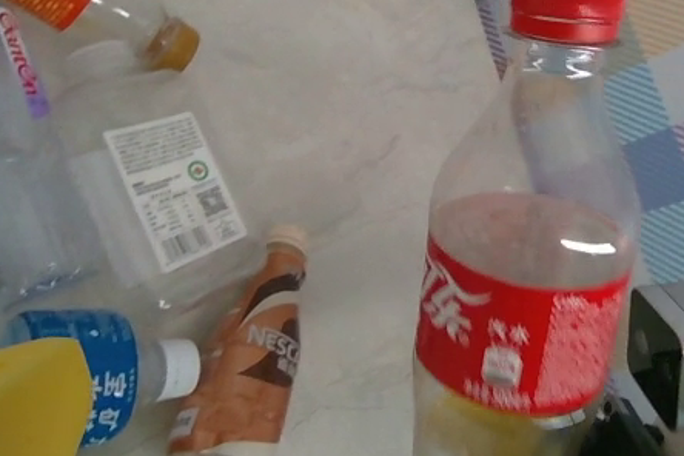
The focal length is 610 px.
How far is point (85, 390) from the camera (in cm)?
9.4
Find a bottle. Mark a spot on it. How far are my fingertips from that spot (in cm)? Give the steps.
Where the fingertips would meet: at (390, 369), depth ≈ 9.3 cm
Bottle: at (533, 211), depth ≈ 16.9 cm
Ahead = object depth - fingertip depth = 16.9 - 9.3 = 7.6 cm
Right of the fingertips ≈ 4.1 cm
Down from the fingertips ≈ -1.5 cm
Distance = √(ahead² + right² + down²) = √(7.6² + 4.1² + (-1.5)²) = 8.8 cm
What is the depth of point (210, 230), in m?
0.35
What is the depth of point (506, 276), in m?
0.17
